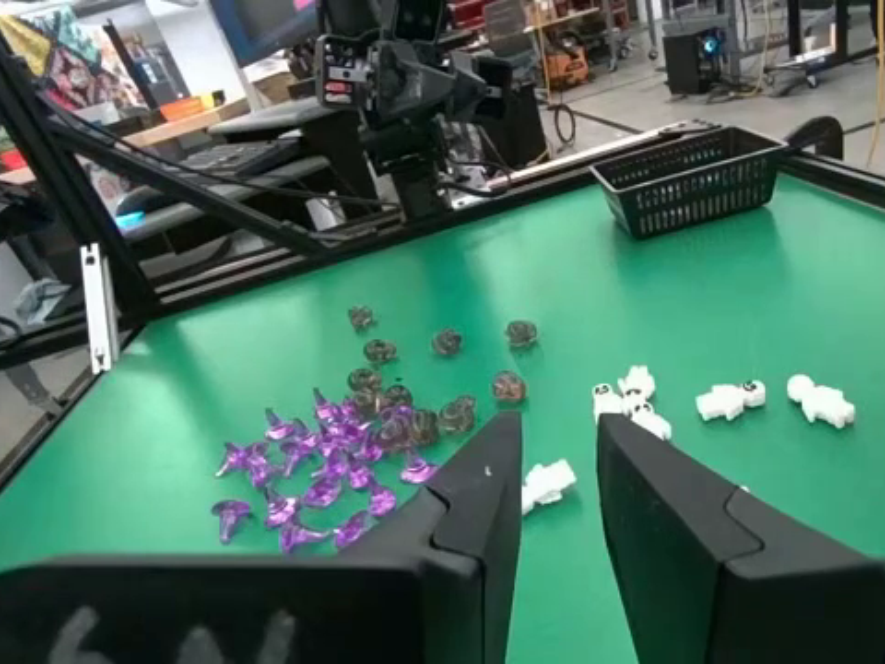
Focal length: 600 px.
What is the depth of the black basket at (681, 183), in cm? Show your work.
Actual size ≈ 15.0 cm
Edges: (609, 204), (778, 155)
Size in the image = √((778 − 609)² + (204 − 155)²) = 176 px
Depth = focal length × actual size / size in the image = 600 × 15.0 / 176 = 51.1 cm
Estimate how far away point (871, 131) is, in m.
2.600
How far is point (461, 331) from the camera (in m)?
0.476
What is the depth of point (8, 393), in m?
0.572
